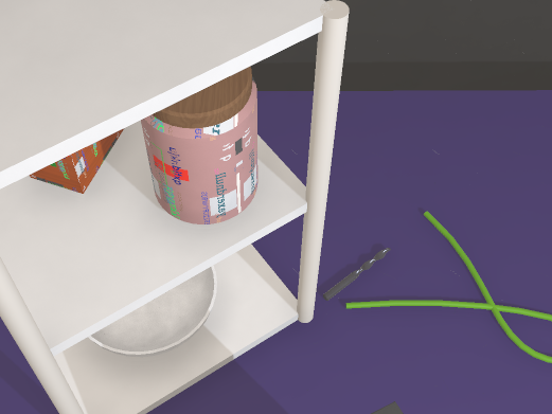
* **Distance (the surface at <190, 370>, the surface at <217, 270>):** 12.2 centimeters
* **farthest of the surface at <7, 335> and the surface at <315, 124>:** The surface at <7, 335>
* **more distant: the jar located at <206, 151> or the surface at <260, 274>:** The surface at <260, 274>
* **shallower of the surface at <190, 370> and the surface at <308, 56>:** The surface at <190, 370>
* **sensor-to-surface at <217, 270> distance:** 83.5 centimeters
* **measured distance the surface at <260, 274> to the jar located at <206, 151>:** 30.9 centimeters
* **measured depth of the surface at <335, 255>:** 86.4 centimeters
